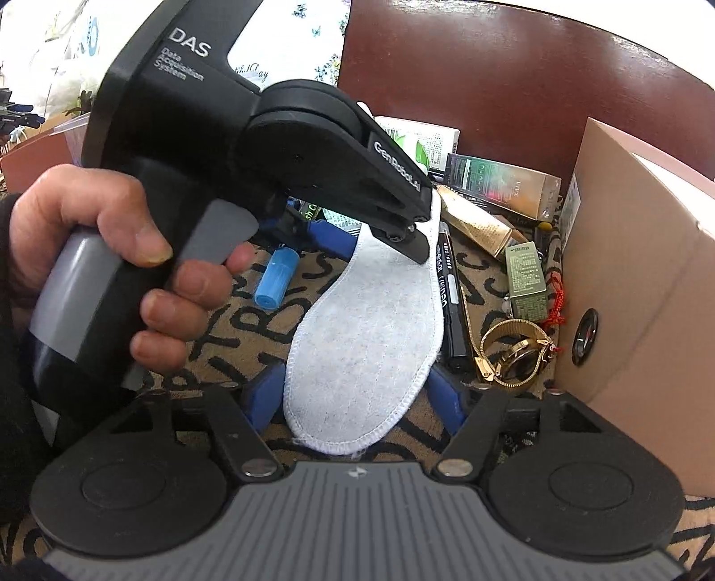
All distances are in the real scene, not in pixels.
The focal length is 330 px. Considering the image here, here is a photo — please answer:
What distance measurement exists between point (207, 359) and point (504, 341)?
16.0cm

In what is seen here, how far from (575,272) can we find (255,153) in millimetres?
181

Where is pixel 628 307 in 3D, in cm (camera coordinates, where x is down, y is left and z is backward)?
(0.5, -9.0, -8.5)

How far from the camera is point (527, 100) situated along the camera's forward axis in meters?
0.278

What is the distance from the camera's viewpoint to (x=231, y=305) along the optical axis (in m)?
0.193

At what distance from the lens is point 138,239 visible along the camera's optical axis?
7.4 cm

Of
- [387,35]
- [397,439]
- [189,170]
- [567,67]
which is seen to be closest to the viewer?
[189,170]

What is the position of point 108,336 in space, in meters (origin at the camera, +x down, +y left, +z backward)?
(0.012, 0.072, -0.075)

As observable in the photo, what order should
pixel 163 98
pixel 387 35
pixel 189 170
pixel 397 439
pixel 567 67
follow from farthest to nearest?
pixel 387 35, pixel 567 67, pixel 397 439, pixel 189 170, pixel 163 98

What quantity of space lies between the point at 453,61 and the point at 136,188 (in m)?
0.368

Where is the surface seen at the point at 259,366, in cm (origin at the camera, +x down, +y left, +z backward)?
(3.6, 5.0, -15.8)

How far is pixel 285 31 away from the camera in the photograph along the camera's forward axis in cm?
38.4

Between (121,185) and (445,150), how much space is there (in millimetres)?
350

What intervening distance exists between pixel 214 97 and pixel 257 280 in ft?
0.488

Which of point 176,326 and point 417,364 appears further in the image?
point 417,364

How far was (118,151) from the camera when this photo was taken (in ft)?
0.220

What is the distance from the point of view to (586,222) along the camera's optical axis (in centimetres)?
17.2

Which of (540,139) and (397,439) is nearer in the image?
(397,439)

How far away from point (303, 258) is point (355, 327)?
100mm

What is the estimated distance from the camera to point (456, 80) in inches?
12.24

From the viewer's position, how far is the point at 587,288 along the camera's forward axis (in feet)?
0.455

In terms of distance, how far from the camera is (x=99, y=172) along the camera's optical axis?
6.4cm

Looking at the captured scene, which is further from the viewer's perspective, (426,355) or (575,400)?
(426,355)
